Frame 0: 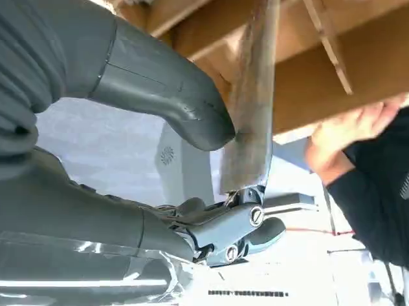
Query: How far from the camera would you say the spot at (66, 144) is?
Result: 253 cm
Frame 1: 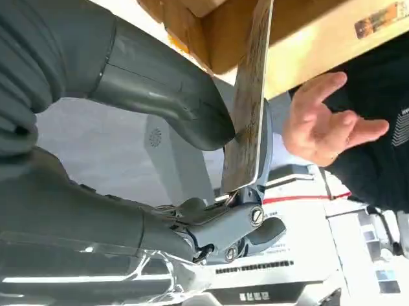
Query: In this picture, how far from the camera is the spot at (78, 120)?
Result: 220 cm
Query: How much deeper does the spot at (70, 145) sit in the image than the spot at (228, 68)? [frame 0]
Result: 231 cm
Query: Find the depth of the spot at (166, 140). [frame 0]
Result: 141 cm
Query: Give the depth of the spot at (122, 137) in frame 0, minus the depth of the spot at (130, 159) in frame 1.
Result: -81 cm
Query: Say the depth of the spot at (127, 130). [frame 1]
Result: 252 cm
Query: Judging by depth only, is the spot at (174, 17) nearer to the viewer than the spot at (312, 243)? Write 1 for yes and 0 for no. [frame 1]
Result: 1
